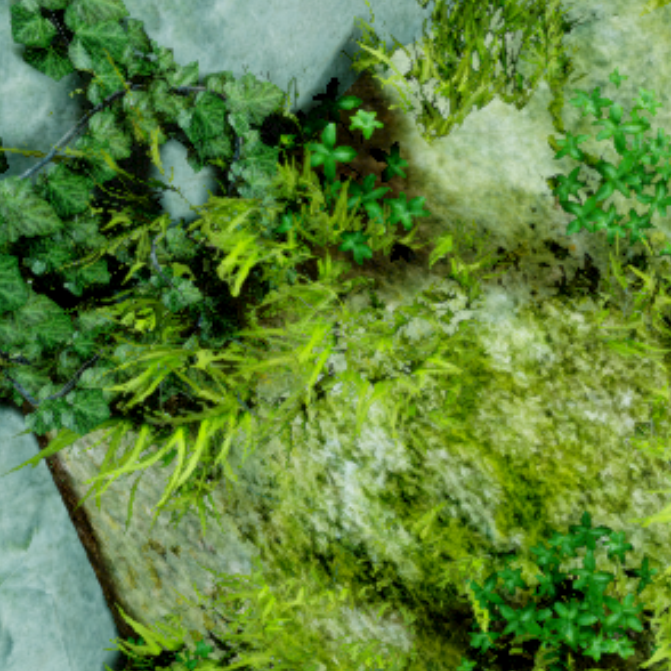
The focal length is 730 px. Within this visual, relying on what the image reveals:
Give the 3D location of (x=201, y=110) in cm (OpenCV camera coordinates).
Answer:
(-42, -71, 234)

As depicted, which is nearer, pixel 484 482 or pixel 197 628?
pixel 484 482

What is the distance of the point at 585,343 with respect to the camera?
2602 mm

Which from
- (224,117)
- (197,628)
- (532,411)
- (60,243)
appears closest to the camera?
(60,243)

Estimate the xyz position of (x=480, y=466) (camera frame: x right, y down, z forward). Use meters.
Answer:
(0.53, 0.49, 2.67)

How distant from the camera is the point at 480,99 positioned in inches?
97.9

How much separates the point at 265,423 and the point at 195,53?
121 centimetres

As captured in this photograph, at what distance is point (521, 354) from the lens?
260cm

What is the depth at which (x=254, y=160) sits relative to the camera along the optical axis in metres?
2.45

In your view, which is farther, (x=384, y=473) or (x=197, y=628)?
(x=197, y=628)

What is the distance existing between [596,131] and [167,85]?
4.90ft

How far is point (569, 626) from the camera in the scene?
8.36 feet

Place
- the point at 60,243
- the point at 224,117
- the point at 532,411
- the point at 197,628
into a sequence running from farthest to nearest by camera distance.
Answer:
the point at 197,628 → the point at 532,411 → the point at 224,117 → the point at 60,243

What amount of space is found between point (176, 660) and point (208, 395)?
1.61 metres

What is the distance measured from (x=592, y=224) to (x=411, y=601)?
5.11ft

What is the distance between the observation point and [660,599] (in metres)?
2.54

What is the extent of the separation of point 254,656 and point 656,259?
2.08m

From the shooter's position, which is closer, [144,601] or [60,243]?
[60,243]

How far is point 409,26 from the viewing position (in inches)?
108

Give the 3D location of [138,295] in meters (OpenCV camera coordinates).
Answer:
(-0.66, -0.13, 2.46)

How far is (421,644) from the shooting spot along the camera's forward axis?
2817 millimetres

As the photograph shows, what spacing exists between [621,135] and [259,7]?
1293 mm

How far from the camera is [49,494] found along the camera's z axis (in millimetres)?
3169
